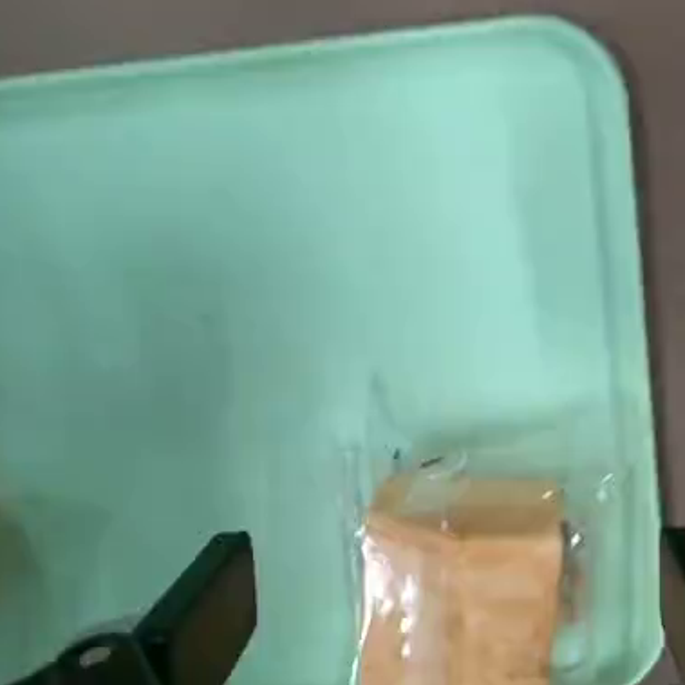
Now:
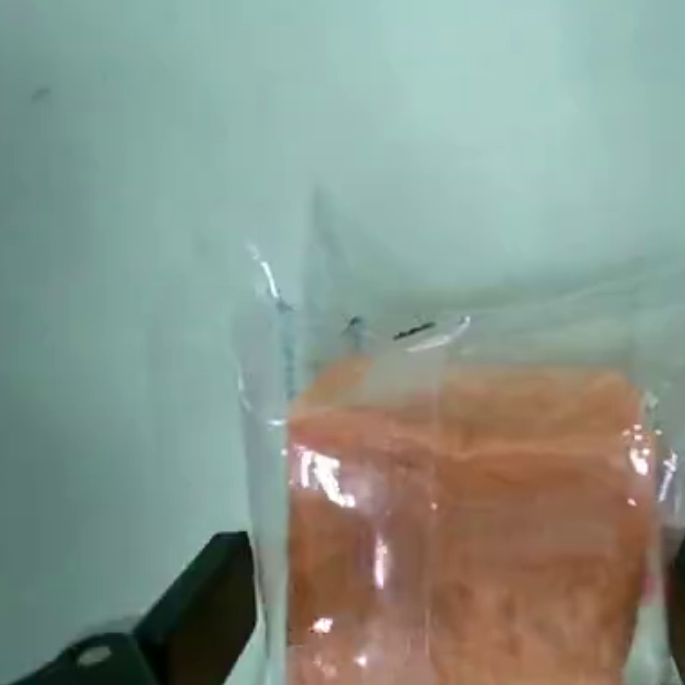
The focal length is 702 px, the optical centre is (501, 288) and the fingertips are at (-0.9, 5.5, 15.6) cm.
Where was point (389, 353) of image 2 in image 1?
[418, 478]
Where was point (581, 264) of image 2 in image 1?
[532, 415]
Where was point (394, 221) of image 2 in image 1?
[421, 392]
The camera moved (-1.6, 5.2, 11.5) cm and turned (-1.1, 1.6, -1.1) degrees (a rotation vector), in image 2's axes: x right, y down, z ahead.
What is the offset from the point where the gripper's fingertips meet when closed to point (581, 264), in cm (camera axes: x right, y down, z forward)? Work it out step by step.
Match in image 1: (532, 415)
Lens distortion: small
Without the rotation = (532, 415) rotated by (1.1, -1.6, 1.1) degrees = (510, 401)
Parallax in y = 401 - 264 = 137 px
Pixels from centre = 401 - 288 = 113 px
Depth = (focal length · move down - pixels from centre · move ahead) / parallax = (702 · 5.2 - 113 · 11.5) / 137 = (3650.4 - 1299.5) / 137 = 2350.9 / 137 = 17.2 cm
Right of the camera = (x - centre x) · depth / focal length = (581 - 501) · 17.2 / 702 = 2.0 cm
Down from the camera = (y - centre y) · depth / focal length = (264 - 288) · 17.2 / 702 = -0.6 cm
Offset = (right, down, depth) - fingertips = (2.0, -0.6, 17.2) - (-0.9, 5.5, 15.6) = (2.9, -6.1, 1.6) cm
Would closing now pinch that exact spot? no
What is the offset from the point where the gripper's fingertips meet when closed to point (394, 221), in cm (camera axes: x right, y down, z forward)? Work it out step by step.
Match in image 1: (421, 392)
Lens distortion: small
Without the rotation = (421, 392) rotated by (1.1, -1.6, 1.1) degrees = (399, 377)
Parallax in y = 377 - 221 = 156 px
Pixels from centre = 377 - 288 = 89 px
Depth = (focal length · move down - pixels from centre · move ahead) / parallax = (702 · 5.2 - 89 · 11.5) / 156 = (3650.4 - 1023.5) / 156 = 2626.9 / 156 = 16.8 cm
Right of the camera = (x - centre x) · depth / focal length = (394 - 501) · 16.8 / 702 = -2.6 cm
Down from the camera = (y - centre y) · depth / focal length = (221 - 288) · 16.8 / 702 = -1.6 cm
Offset = (right, down, depth) - fingertips = (-2.6, -1.6, 16.8) - (-0.9, 5.5, 15.6) = (-1.7, -7.1, 1.2) cm
Would closing now pinch that exact spot? no
